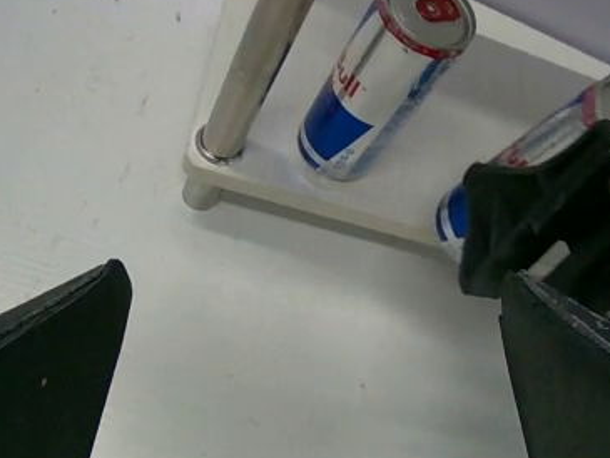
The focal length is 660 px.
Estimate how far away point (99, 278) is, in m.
0.14
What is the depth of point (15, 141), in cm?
41.4
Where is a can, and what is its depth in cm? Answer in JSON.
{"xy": [416, 25], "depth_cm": 31.1}
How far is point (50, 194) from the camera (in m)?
0.41
